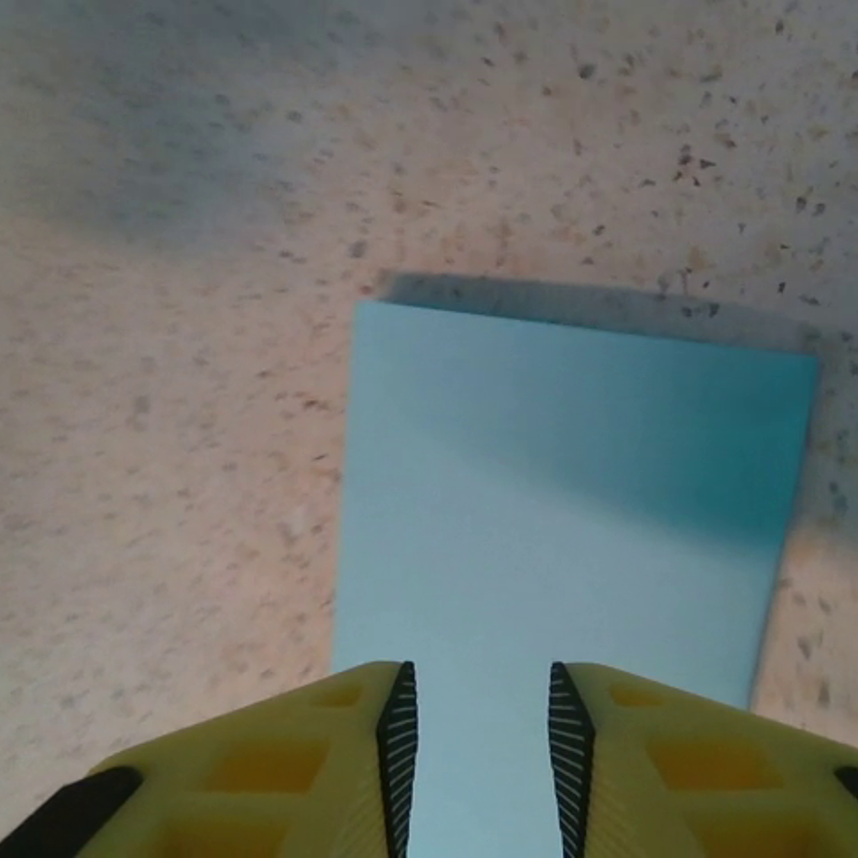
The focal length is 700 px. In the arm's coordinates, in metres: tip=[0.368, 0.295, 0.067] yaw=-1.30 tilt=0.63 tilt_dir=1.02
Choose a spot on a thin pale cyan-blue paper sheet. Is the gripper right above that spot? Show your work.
Thin pale cyan-blue paper sheet: pixel (567, 492)
Spot straight below the gripper: (602, 601)
Offset right in the picture: about -0.007 m
Offset up in the picture: about 0.023 m
Picture right, in the arm's axes = (cos(yaw), sin(yaw)) = (cos(-1.30), sin(-1.30)) = (0.267, -0.964)
Picture up, in the arm's axes = (-sin(yaw), cos(yaw)) = (0.964, 0.267)
Move = offset right * picture right + offset up * picture up = -0.007 * (0.267, -0.964) + 0.023 * (0.964, 0.267) = (0.020, 0.013) m
New position = tip + move = (0.368, 0.295) + (0.020, 0.013) = (0.388, 0.308) m
Distance to move = sqrt(0.020^2 + 0.013^2) = 0.024 m
Lined up (within 0.02 m)? 0.024 >= 0.02, so no
